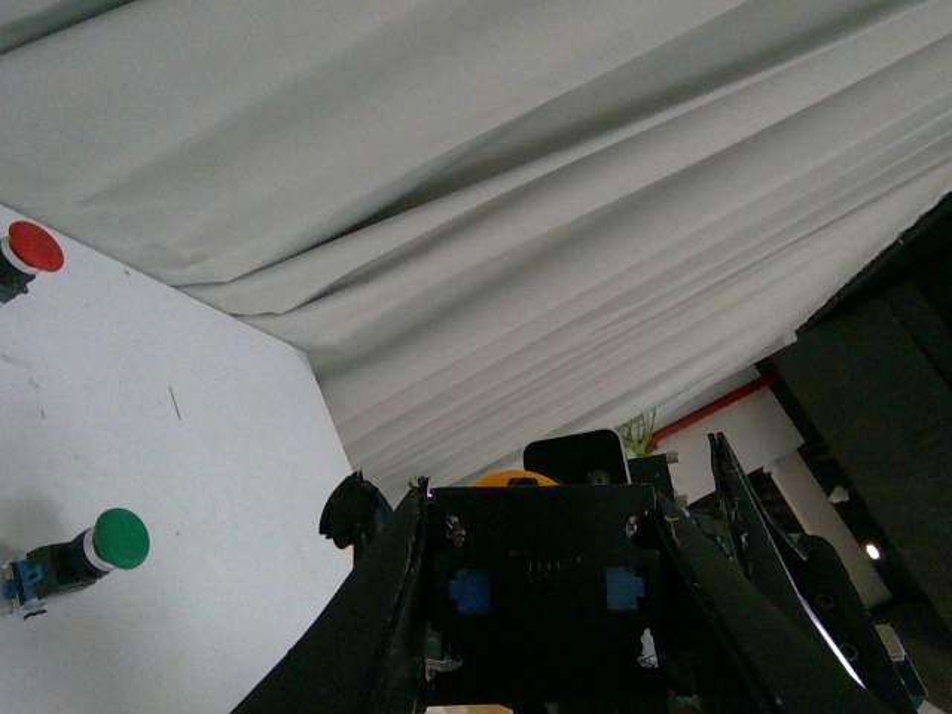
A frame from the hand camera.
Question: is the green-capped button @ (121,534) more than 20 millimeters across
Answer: Yes

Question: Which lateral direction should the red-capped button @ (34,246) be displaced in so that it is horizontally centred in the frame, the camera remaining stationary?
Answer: right

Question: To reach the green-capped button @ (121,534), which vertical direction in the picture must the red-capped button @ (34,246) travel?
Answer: down

